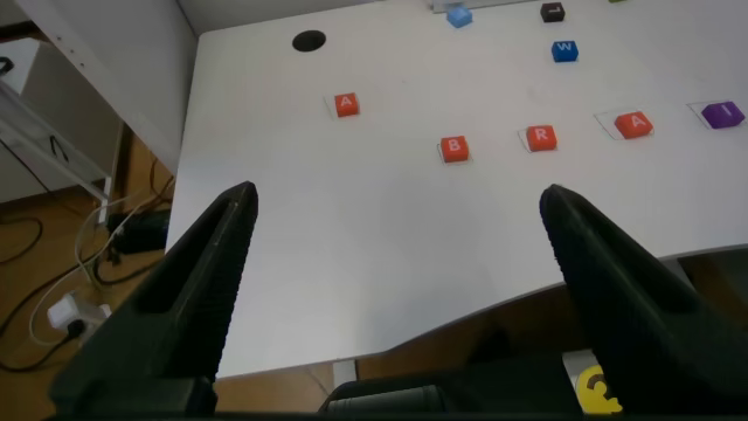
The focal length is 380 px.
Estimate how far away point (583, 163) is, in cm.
46.7
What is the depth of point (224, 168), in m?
0.516
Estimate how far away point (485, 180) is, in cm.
46.7
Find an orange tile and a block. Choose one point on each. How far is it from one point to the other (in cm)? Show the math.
Orange tile: at (541, 135), depth ~ 47.7 cm
Block: at (635, 126), depth ~ 47.2 cm
Offset in the image plane ~ 11.7 cm
Depth offset = 47.7 - 47.2 = 0.5 cm
Distance = sqrt(offset in the image plane**2 + depth offset**2) = sqrt(11.7**2 + 0.5**2) = 11.7 cm
